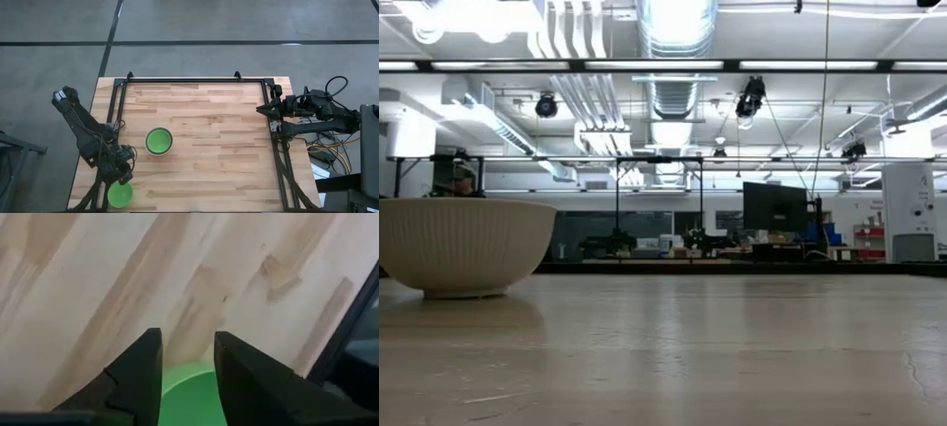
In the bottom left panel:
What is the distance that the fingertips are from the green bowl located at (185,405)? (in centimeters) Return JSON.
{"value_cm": 16.2}
